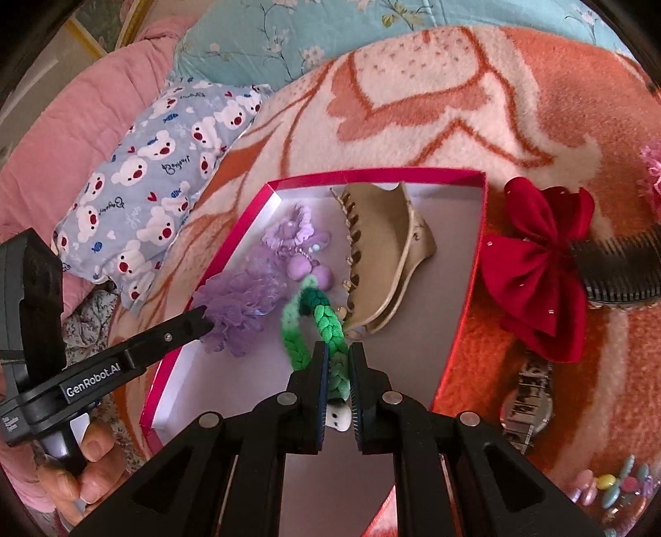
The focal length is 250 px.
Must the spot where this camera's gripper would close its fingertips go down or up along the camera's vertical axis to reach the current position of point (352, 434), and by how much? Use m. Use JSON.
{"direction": "down", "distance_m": 0.043}

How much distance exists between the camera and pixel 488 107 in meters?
0.187

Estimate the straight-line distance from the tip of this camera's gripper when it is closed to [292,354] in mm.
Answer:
26

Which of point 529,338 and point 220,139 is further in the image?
point 220,139

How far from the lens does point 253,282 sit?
0.176m

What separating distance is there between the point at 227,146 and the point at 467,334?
1.809ft

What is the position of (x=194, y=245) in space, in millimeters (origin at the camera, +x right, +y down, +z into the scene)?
(-211, -55, 335)

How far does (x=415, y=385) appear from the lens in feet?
0.383

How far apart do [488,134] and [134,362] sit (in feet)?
1.029

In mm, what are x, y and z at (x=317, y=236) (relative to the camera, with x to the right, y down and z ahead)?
(-14, -35, 190)

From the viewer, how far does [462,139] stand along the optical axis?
7.41 inches

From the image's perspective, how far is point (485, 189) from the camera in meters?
0.124

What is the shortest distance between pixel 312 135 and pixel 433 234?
0.248 metres

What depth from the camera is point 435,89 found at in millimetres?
227

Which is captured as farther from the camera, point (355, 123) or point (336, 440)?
point (355, 123)

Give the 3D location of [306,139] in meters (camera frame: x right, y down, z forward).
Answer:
(-0.041, -0.200, 0.313)

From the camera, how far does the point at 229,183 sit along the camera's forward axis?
39.0 centimetres

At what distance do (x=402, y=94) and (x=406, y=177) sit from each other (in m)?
0.185

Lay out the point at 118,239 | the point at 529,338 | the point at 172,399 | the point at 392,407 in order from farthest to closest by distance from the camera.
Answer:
1. the point at 118,239
2. the point at 172,399
3. the point at 529,338
4. the point at 392,407

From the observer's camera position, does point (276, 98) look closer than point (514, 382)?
No

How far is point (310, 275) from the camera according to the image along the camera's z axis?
16.4cm

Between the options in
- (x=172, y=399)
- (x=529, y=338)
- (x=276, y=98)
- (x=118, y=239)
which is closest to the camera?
(x=529, y=338)

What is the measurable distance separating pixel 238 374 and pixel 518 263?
200 millimetres

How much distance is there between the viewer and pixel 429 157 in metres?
0.197

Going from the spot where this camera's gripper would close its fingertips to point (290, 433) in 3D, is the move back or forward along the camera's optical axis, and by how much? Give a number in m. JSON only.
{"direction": "back", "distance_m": 0.061}

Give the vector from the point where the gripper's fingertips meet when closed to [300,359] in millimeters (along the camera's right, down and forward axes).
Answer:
(-20, 5, 4)

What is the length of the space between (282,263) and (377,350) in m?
0.094
